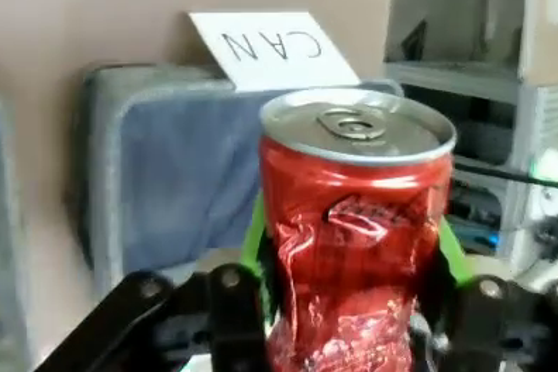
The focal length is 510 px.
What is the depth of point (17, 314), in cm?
28.1
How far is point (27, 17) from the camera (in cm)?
30.3
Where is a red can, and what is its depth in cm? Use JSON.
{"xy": [357, 161], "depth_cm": 11.5}
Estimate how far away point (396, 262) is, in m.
0.120
